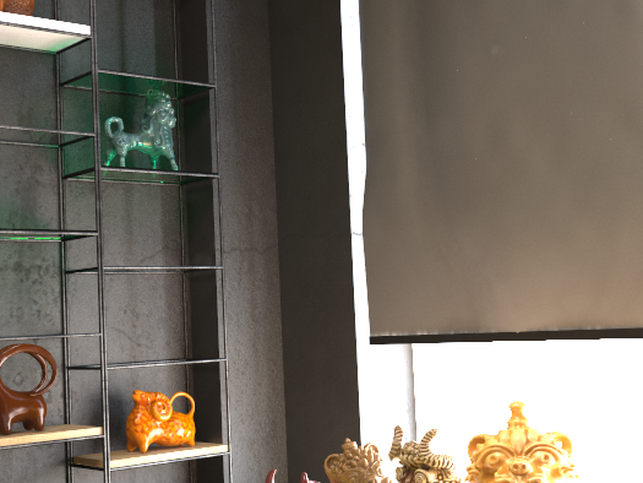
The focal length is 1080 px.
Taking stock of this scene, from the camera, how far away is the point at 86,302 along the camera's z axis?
393 centimetres

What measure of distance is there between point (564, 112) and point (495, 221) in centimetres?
40

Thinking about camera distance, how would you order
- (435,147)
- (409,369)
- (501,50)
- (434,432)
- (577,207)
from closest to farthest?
(434,432)
(577,207)
(501,50)
(435,147)
(409,369)

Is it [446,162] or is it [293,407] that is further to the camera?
[293,407]

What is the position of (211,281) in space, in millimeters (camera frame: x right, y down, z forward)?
(-413, 150, 4102)

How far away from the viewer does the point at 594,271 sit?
311cm

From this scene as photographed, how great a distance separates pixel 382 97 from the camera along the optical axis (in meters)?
3.83

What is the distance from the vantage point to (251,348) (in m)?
4.15

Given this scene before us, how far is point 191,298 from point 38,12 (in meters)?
1.19

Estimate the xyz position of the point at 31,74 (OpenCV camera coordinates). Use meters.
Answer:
(-1.02, -0.59, 3.87)

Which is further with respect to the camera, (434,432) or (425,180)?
(425,180)

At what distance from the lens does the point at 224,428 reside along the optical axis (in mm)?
4039

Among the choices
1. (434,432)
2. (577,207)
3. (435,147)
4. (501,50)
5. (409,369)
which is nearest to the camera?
(434,432)

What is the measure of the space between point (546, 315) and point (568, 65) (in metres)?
0.75

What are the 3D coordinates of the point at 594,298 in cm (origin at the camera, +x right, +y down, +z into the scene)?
(80, 17, 312)

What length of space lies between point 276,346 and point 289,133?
2.72 feet

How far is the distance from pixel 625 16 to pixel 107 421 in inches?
82.2

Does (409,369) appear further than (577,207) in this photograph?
Yes

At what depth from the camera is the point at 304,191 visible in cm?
415

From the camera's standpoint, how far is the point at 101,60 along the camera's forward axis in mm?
4050

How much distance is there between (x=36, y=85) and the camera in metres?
3.88

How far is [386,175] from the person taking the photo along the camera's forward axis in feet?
12.5

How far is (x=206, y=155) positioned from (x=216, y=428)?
3.37 feet
